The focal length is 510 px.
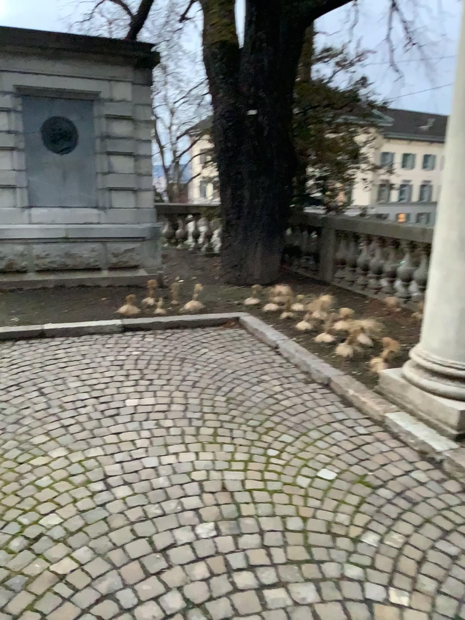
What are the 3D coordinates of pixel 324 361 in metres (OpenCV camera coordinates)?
(0.76, 0.47, 4.18)

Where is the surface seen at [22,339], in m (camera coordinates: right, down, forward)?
(-1.89, 0.32, 4.60)

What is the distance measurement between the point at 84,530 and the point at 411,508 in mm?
1512

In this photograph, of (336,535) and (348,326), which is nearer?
(336,535)

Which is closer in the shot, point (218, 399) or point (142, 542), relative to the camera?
point (142, 542)

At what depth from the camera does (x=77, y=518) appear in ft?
7.38

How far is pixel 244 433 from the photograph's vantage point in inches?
122

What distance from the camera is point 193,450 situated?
2.86 meters

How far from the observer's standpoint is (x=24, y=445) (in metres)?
2.83

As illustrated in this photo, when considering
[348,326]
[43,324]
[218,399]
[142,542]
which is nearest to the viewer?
[142,542]

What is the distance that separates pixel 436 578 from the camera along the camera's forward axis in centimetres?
203

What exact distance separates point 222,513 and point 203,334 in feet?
8.86

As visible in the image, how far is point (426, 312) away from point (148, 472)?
76.8 inches

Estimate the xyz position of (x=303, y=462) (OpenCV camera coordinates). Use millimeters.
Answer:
(389, 870, 2795)

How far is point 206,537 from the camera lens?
7.11 ft

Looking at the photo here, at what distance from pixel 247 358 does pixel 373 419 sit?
1.33 metres

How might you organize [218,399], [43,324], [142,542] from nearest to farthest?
1. [142,542]
2. [218,399]
3. [43,324]

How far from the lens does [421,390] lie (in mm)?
3242

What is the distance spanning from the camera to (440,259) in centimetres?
316

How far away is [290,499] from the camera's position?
246 cm

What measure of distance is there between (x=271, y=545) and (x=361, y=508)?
0.53 meters

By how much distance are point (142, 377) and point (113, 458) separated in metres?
1.14

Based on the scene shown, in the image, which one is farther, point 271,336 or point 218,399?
point 271,336
